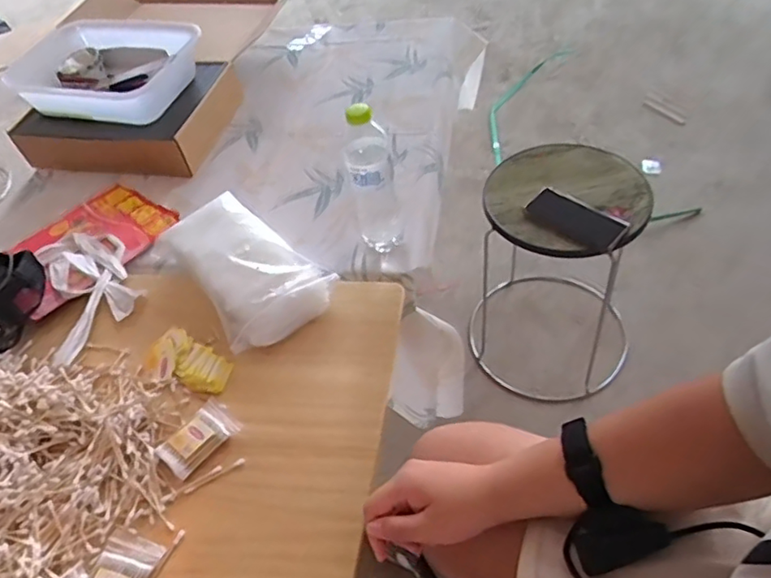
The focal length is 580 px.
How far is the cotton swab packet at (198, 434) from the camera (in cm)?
71.1
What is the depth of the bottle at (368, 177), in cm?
83.2
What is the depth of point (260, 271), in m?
0.817
